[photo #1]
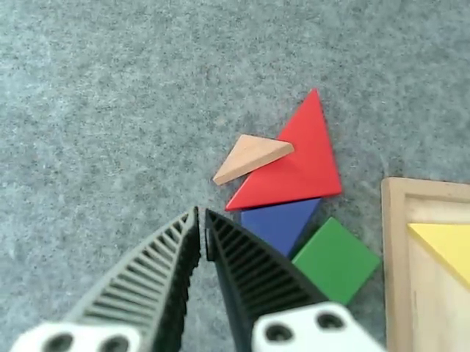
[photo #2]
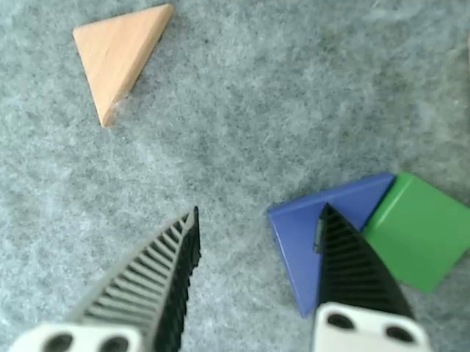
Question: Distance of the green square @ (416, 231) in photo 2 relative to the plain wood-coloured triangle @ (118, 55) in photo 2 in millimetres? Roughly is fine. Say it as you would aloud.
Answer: One hundred twenty-three millimetres

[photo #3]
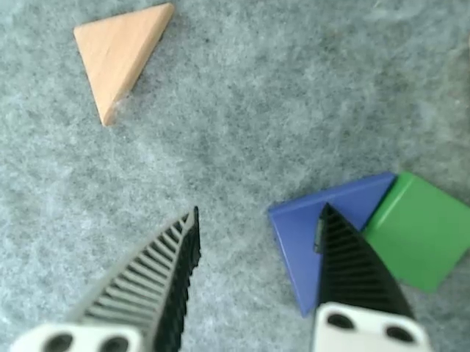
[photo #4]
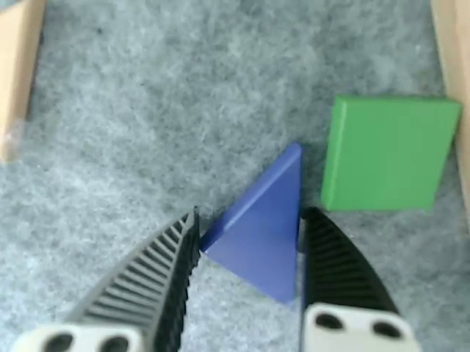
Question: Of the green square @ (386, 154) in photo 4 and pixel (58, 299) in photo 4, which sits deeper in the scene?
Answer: Pixel (58, 299) in photo 4

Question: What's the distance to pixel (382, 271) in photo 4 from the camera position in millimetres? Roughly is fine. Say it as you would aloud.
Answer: One hundred thirty-one millimetres

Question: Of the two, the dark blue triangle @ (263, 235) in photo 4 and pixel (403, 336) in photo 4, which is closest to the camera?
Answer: Pixel (403, 336) in photo 4

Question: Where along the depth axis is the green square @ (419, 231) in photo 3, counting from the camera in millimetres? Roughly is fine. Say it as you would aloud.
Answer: One hundred twenty-two millimetres

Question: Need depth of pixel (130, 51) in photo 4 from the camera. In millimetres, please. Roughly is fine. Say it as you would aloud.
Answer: One hundred one millimetres

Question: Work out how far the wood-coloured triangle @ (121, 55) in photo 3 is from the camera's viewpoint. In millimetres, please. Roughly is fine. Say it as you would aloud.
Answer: One hundred fifteen millimetres

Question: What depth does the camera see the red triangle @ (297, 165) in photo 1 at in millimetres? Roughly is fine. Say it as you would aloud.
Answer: One hundred eighty-eight millimetres

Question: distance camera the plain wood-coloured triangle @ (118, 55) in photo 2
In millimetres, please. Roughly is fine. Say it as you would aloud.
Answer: One hundred fifteen millimetres

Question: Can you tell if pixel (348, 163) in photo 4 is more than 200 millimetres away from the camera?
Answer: No

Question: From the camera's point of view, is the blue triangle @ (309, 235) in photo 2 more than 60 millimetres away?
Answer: Yes

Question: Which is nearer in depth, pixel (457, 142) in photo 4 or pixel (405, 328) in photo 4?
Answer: Pixel (405, 328) in photo 4

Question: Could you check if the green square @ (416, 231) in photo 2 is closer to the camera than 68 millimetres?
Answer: No

